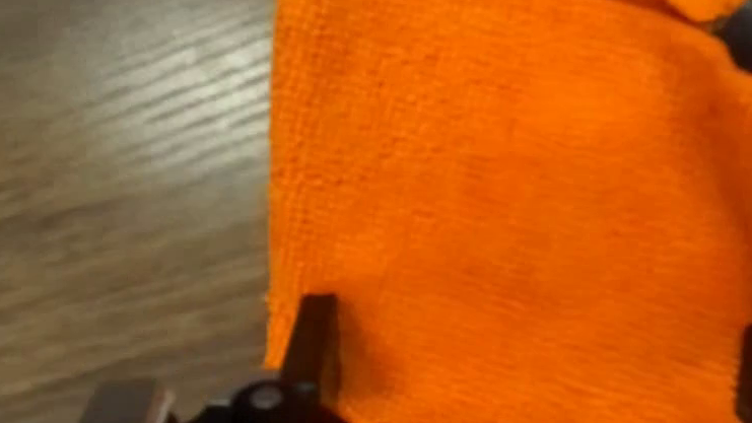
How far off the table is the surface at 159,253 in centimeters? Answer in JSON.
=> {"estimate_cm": 0.0}
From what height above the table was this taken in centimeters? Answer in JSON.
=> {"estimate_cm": 16.4}
